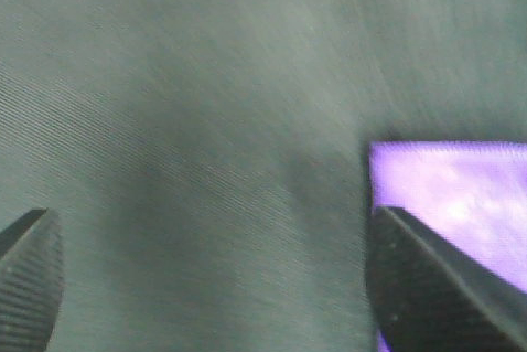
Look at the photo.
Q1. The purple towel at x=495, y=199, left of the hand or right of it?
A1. right

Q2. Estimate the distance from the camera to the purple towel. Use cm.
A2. 32.4

